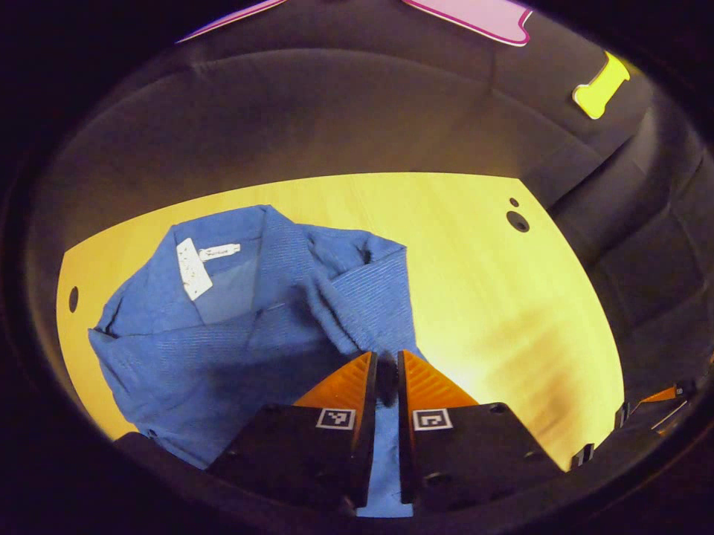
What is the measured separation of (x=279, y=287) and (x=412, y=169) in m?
0.30

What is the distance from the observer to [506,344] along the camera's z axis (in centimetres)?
23.2

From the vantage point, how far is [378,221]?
0.998ft

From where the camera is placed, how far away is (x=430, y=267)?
0.28 meters

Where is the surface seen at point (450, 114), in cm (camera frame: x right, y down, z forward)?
(11.0, -22.3, 22.6)

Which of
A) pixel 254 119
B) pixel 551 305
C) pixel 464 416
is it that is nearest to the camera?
pixel 464 416

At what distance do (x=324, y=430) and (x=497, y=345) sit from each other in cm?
24.7

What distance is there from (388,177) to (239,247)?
252mm

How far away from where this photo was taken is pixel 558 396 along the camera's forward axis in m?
0.19

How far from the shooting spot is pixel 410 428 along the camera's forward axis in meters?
0.06

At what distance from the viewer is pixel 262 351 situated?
7.02 inches

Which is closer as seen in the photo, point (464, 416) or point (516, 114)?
point (464, 416)

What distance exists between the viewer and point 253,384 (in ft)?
0.53

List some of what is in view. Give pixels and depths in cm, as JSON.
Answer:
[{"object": "yellow wood table", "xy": [490, 297], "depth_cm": 26.3}]

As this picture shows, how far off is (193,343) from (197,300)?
0.05 m

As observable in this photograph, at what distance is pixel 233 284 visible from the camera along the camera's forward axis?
0.21m

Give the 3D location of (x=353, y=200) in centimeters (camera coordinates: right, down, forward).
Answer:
(-0.6, -10.4, 31.7)

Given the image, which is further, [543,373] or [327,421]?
[543,373]
